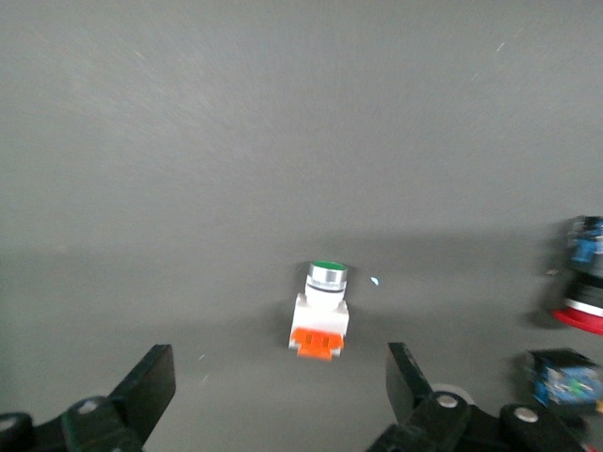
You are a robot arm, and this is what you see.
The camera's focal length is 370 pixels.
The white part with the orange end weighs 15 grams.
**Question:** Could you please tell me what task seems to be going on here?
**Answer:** The gripper appears to be positioned to pick up the small white part from the grey surface.

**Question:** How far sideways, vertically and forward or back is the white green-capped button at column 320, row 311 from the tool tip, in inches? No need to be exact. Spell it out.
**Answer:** right one inch, up zero inches, forward three inches

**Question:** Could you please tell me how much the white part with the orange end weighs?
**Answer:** It weighs 15 grams.

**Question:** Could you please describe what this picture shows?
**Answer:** A white part with a green top and an orange end lies on a plain grey surface, with black gripper fingers at the bottom edge and a few dark, partly visible parts on the right, one of them with a red rim.

